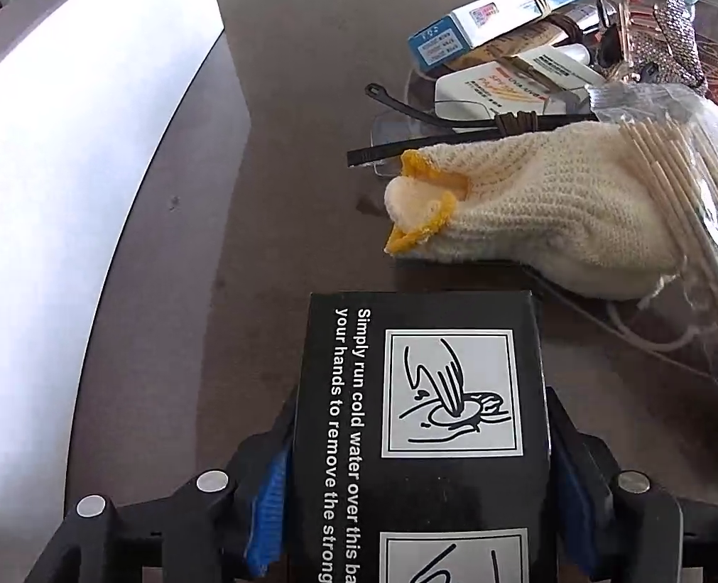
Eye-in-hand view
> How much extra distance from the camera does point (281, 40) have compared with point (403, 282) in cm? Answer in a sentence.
It's 11.2 cm farther away.
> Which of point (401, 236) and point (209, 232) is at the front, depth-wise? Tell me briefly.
Point (401, 236), it seems.
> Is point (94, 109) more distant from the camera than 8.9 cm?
yes
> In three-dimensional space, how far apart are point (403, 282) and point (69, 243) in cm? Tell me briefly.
Straight line: 12.3 cm.
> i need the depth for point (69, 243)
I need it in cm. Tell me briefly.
Close to 13.3 cm.
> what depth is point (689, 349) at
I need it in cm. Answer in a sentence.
The camera is 12.0 cm from point (689, 349).
